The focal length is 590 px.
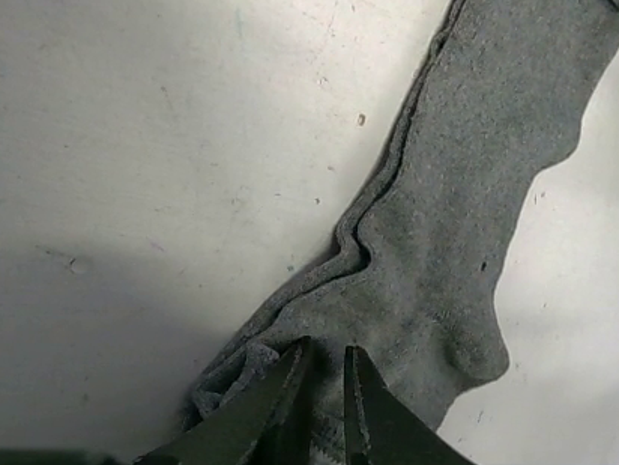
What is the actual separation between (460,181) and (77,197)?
0.115 meters

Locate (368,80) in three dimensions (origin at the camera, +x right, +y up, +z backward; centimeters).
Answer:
(1.5, 3.7, -15.0)

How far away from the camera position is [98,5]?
0.326ft

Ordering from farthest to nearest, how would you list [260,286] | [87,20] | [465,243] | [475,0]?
1. [465,243]
2. [475,0]
3. [260,286]
4. [87,20]

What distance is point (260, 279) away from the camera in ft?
0.461

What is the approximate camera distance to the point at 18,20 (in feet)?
0.301

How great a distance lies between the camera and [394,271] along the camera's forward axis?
0.168 m

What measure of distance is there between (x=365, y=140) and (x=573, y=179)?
0.496 ft

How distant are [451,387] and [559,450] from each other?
0.808ft

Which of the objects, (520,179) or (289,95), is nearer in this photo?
(289,95)

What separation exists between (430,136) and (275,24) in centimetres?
6.0

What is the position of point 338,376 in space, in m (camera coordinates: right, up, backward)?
(0.008, -0.040, -0.163)

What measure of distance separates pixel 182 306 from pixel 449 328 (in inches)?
4.11

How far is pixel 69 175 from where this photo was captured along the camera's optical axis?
4.03 inches

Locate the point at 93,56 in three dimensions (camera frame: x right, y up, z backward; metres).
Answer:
(-0.035, 0.028, -0.101)

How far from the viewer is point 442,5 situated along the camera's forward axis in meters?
0.163

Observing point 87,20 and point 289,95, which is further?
point 289,95

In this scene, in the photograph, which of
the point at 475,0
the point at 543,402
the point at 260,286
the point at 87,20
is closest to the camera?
the point at 87,20

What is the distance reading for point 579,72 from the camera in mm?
197

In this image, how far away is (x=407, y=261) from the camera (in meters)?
0.173

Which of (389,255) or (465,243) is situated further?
(465,243)

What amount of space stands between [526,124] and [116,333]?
14.3 centimetres

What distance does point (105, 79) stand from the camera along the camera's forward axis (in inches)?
4.05
